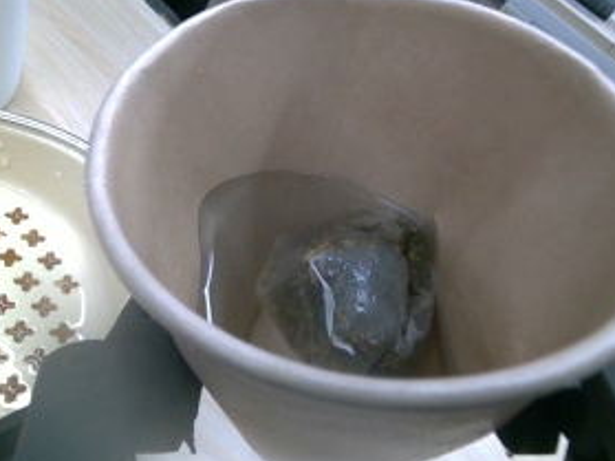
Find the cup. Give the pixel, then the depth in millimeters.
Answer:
[391, 219], 127 millimeters

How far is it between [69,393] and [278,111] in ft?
0.219

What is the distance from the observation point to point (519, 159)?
9.0 centimetres

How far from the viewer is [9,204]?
16.9 cm

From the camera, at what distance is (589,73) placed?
0.076 meters

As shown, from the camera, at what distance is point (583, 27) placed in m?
1.219

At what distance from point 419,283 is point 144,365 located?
79mm

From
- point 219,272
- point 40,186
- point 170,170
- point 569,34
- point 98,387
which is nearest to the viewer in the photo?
point 98,387

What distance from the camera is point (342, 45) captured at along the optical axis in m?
0.094

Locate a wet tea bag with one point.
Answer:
[347,294]

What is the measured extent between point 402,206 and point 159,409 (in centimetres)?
7.9

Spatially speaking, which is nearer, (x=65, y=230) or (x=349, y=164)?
(x=349, y=164)

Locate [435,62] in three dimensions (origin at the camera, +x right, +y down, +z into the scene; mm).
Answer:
(24, -32, 92)

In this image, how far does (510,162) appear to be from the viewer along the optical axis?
0.091 meters

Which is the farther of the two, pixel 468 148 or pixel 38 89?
pixel 38 89

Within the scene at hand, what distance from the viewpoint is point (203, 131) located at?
90 millimetres

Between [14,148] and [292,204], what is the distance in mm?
109

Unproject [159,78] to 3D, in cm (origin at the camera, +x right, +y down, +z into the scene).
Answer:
(-2.3, -2.4, 7.5)

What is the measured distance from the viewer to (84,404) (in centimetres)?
5.8
